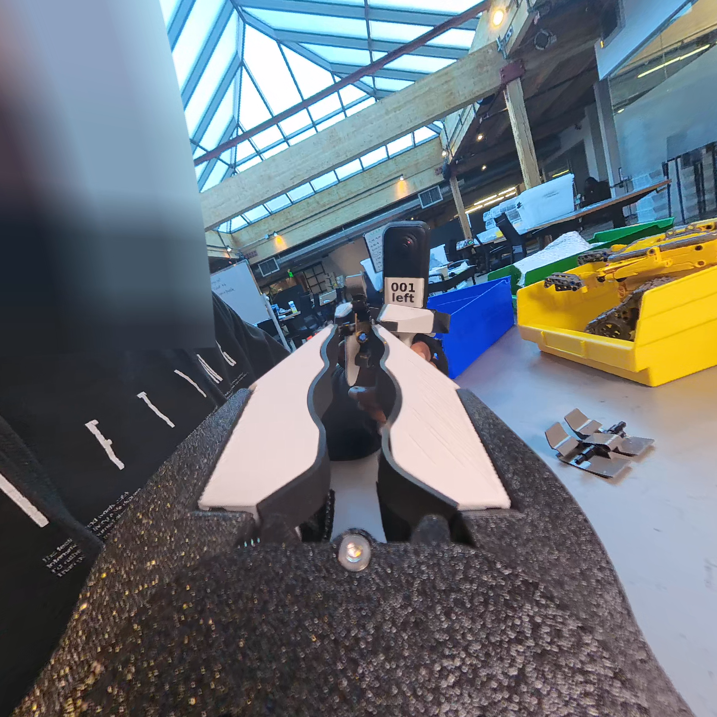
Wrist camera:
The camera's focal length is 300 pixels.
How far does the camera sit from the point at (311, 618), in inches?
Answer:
1.7 inches.
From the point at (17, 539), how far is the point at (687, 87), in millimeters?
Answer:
6216 millimeters.
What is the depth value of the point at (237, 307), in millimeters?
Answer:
3023 millimeters.
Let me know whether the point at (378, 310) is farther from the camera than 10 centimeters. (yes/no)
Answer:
Yes.
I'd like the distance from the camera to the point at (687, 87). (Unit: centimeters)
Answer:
354.6 centimeters.
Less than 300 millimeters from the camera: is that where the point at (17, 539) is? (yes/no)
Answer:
Yes.
